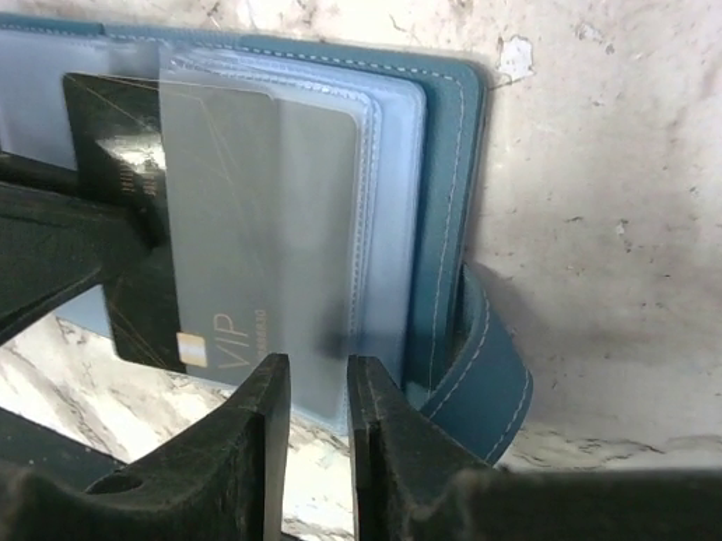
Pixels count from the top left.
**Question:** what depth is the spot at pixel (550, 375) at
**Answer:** 13.7 centimetres

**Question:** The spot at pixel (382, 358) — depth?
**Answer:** 14.8 centimetres

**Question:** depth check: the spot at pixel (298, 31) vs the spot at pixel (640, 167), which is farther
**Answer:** the spot at pixel (298, 31)

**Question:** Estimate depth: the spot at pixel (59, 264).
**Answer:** 14.8 centimetres

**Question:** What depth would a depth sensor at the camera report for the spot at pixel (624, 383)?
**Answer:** 12.9 centimetres

